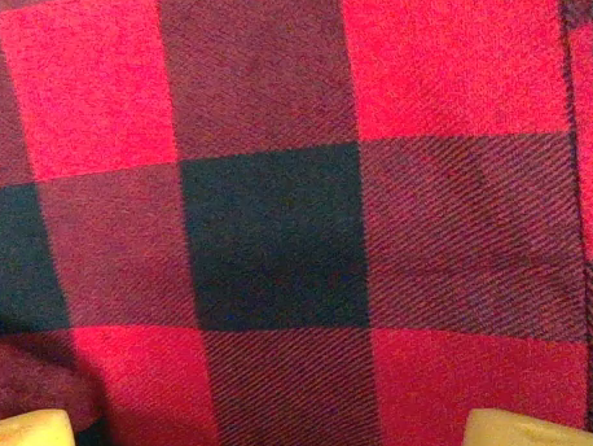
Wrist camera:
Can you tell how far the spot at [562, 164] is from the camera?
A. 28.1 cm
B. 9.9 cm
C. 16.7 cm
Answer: B
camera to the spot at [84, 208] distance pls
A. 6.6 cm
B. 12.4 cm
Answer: B
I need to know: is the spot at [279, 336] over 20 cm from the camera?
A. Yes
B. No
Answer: B
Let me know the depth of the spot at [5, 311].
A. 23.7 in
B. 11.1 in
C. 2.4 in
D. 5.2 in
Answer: D
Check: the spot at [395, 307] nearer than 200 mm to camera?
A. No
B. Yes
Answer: B
